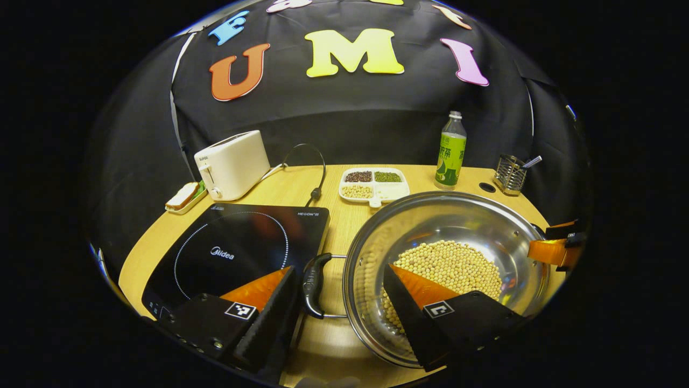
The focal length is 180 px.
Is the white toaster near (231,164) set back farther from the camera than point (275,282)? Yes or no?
yes
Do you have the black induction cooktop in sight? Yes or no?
yes
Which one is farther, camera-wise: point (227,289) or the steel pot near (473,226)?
The farther one is the steel pot near (473,226).
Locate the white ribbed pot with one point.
I don't see any white ribbed pot in this image.
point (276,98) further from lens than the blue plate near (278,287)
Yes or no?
I can't see the blue plate here.
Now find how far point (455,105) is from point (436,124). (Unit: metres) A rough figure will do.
That's roughly 0.13m.
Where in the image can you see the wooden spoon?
I don't see the wooden spoon anywhere in the frame.
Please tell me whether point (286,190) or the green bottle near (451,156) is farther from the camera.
I think point (286,190).
